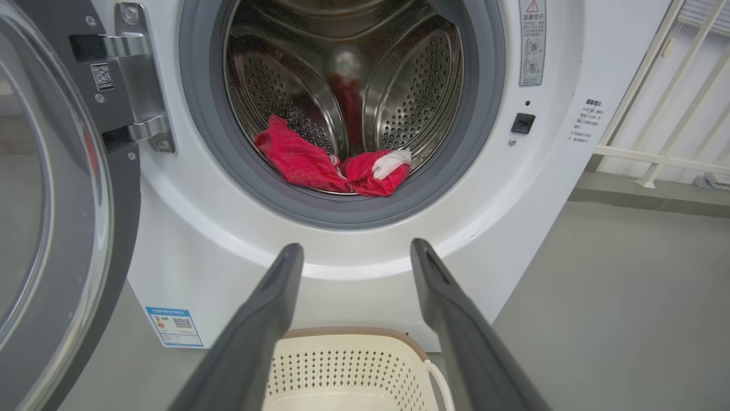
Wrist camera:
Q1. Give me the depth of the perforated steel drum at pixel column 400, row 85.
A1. 0.593 m

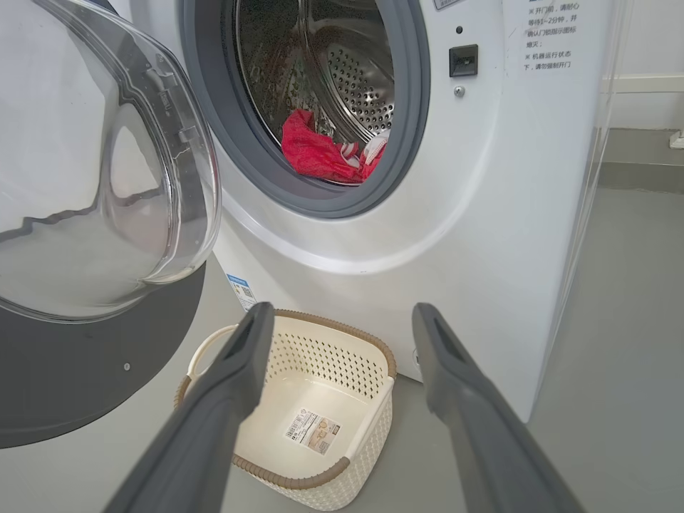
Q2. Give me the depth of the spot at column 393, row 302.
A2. 0.463 m

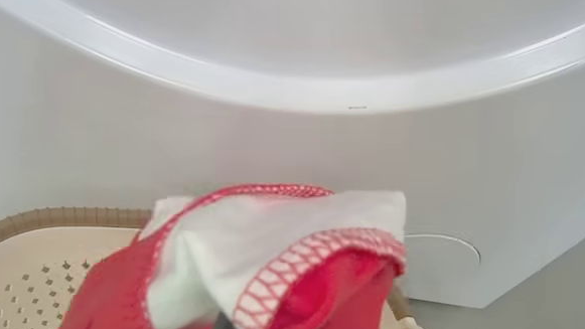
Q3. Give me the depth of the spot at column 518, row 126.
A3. 0.293 m

